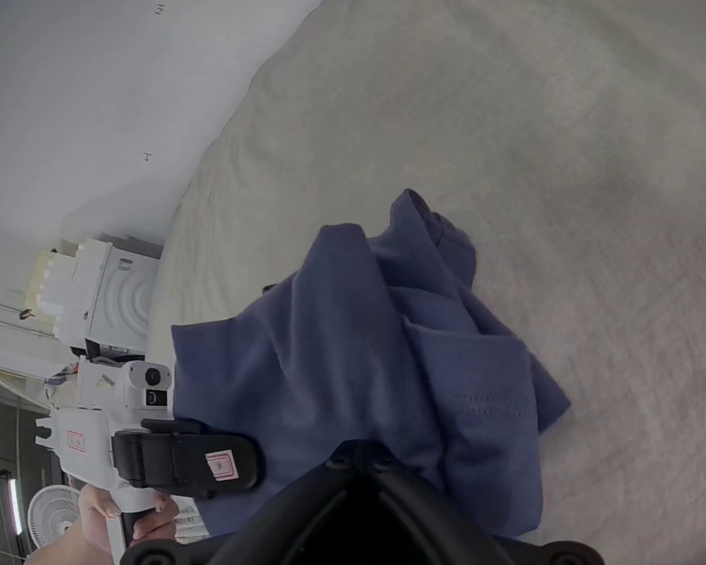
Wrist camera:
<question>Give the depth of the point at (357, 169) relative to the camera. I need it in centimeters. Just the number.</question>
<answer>18.7</answer>
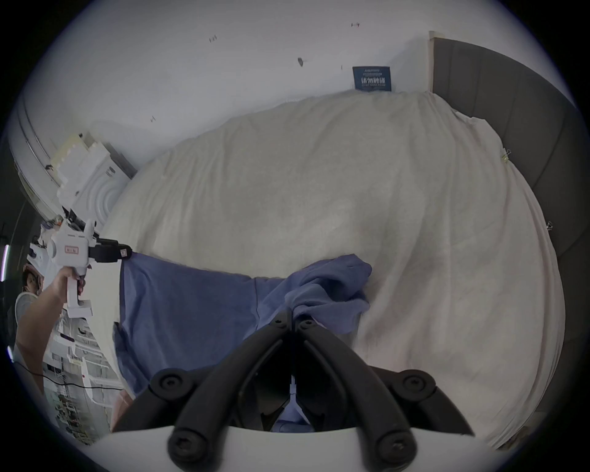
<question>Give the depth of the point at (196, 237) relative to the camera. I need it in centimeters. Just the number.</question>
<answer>32.4</answer>
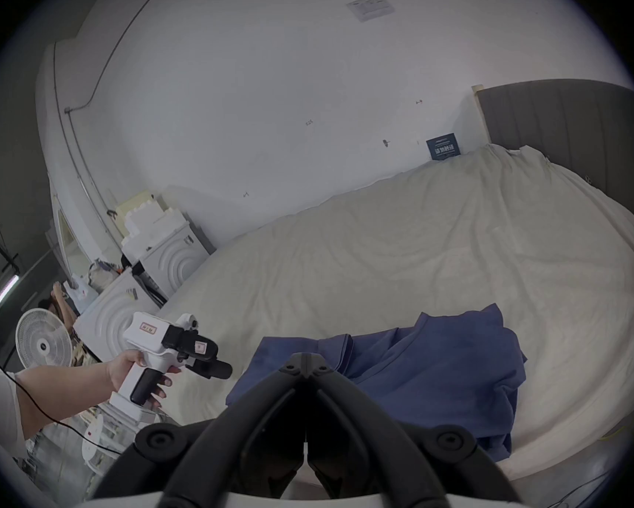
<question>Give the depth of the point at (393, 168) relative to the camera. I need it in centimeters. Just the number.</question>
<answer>108.2</answer>
